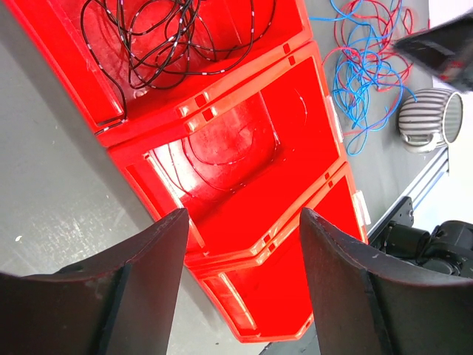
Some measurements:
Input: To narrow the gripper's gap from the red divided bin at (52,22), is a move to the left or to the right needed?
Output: Left
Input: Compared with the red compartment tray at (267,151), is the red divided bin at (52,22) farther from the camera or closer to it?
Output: Closer
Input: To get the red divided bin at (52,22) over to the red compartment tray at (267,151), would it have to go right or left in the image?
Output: Right
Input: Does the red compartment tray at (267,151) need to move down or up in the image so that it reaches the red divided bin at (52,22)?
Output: Up
